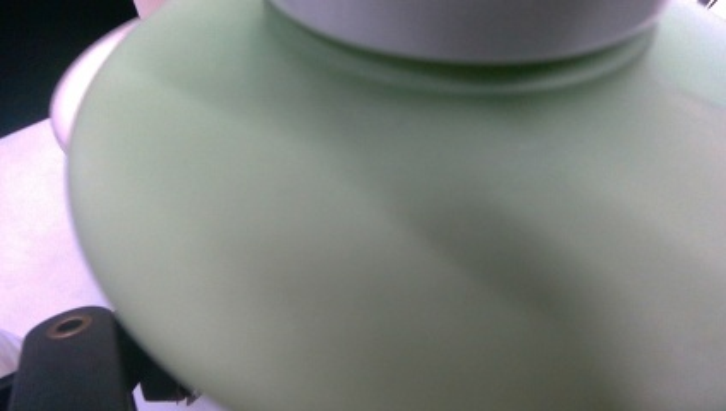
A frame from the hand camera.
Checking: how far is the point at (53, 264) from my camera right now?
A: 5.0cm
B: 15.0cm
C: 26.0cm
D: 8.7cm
C
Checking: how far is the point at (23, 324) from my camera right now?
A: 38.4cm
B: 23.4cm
B
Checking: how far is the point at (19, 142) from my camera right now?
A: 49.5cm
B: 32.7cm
B
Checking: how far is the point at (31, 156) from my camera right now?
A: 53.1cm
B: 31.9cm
B
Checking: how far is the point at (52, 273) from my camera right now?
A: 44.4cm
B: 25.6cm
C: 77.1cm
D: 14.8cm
B
